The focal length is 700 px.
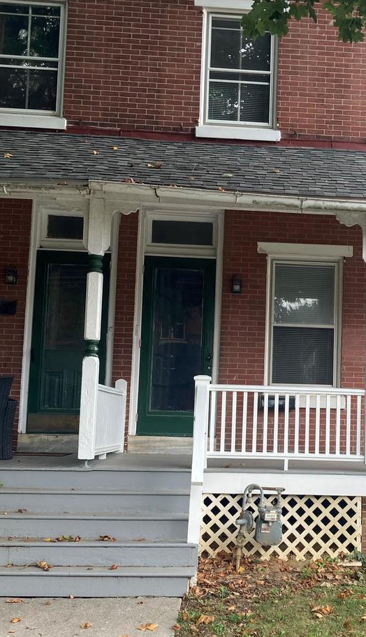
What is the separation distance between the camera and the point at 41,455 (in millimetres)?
8280

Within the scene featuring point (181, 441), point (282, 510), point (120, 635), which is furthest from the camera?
point (181, 441)

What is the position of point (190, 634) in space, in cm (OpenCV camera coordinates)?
(5, 227, 494)

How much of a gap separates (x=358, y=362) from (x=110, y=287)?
330 cm

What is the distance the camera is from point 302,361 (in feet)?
29.5

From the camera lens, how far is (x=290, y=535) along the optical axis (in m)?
7.17

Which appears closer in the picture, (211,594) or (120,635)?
(120,635)

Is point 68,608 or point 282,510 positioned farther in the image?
point 282,510

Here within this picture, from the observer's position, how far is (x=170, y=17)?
31.6 feet

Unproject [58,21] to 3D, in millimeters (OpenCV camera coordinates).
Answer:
(-1659, -3976, 9793)

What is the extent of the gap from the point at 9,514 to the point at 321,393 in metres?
3.22

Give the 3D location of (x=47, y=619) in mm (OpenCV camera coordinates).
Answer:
(-1010, 2257, 5226)

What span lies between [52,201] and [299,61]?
154 inches

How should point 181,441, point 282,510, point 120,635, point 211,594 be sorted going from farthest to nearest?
1. point 181,441
2. point 282,510
3. point 211,594
4. point 120,635

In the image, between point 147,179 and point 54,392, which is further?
point 54,392

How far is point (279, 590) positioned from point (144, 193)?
408 cm

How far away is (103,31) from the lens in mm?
9635

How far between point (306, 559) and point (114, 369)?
3332 mm

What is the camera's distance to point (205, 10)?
965 cm

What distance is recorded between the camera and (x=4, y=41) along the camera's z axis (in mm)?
9791

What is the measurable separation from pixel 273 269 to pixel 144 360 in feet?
6.71

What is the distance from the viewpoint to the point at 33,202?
9084 millimetres

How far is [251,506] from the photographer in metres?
7.05
